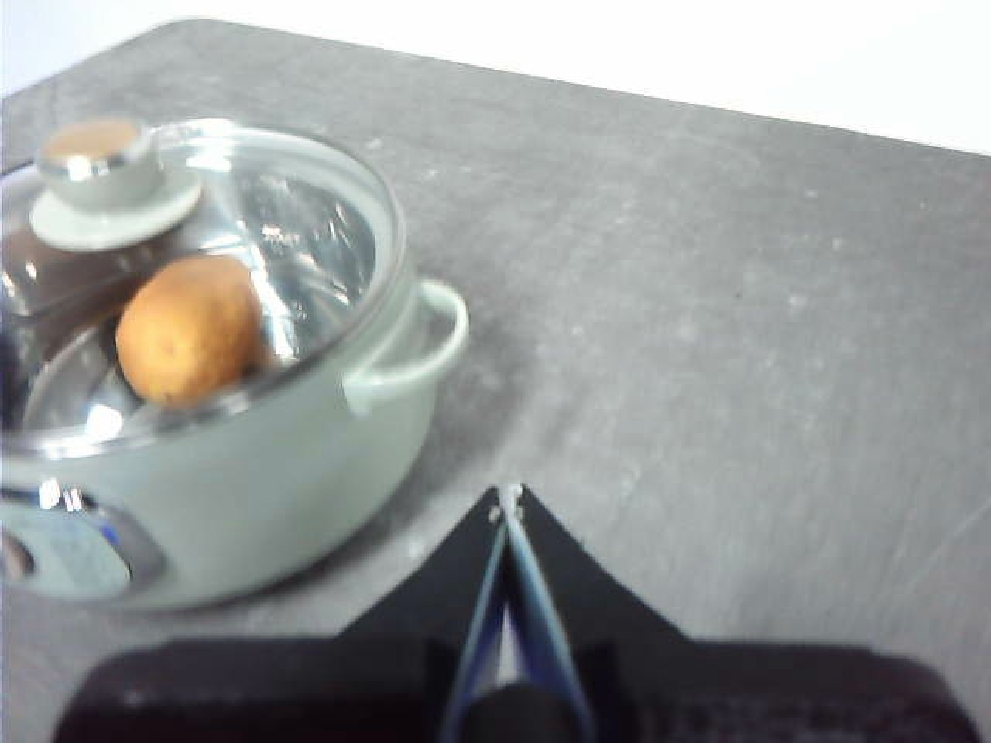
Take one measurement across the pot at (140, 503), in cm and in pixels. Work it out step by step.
True size ≈ 24.9 cm
Edge pixels: (233, 123), (233, 593)
Apparent size = 593 - 123 = 470 px
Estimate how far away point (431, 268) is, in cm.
52.9
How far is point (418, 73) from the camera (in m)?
0.778
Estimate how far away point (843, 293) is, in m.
0.496
